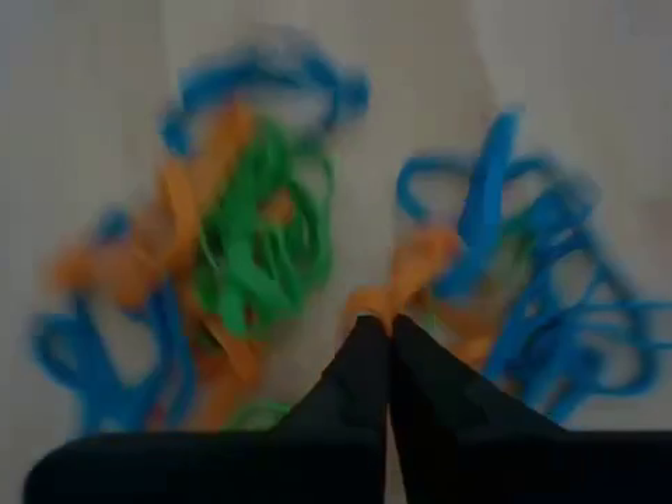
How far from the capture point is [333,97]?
0.18 m

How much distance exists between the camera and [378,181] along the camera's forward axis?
0.17m

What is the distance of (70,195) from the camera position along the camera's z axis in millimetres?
170

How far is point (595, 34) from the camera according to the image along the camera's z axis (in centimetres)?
19.1

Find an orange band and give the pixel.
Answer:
[409,273]

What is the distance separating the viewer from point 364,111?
18.0 cm

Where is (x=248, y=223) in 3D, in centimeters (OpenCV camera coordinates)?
(-2.8, -0.9, 14.9)

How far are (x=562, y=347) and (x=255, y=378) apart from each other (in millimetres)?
102

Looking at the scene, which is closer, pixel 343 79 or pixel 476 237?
pixel 476 237

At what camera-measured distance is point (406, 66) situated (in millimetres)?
186

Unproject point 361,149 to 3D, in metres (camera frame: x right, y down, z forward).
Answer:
(0.010, -0.040, 0.175)

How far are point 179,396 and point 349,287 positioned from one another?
6.5 cm

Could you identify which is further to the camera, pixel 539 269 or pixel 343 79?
pixel 343 79

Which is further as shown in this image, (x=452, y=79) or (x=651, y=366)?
(x=452, y=79)

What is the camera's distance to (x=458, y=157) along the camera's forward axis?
17.4cm

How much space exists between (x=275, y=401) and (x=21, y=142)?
139 mm

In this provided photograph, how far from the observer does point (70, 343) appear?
0.15 metres

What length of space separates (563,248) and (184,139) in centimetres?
14.6
